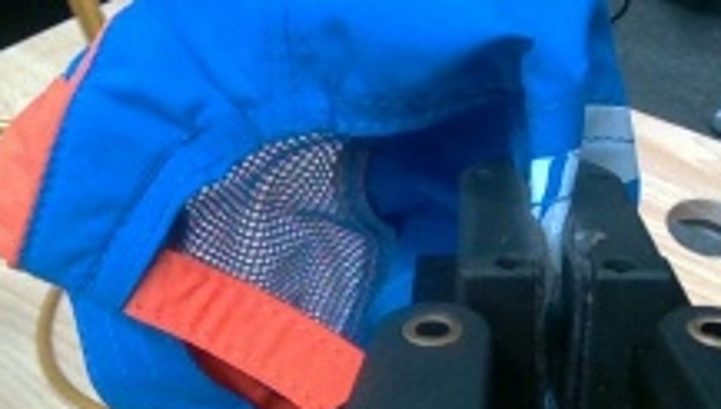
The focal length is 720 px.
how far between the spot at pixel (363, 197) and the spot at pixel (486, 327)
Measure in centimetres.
Approximately 5.8 centimetres.
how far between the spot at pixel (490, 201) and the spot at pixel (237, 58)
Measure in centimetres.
Approximately 4.0 centimetres.
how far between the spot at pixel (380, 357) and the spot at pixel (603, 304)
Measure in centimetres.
Approximately 2.5 centimetres.
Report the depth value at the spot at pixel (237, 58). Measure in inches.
Roughly 4.0 inches from the viewpoint.
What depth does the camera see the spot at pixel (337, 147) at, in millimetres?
116 millimetres or so.
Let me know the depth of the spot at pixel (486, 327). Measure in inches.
Its depth is about 2.8 inches.
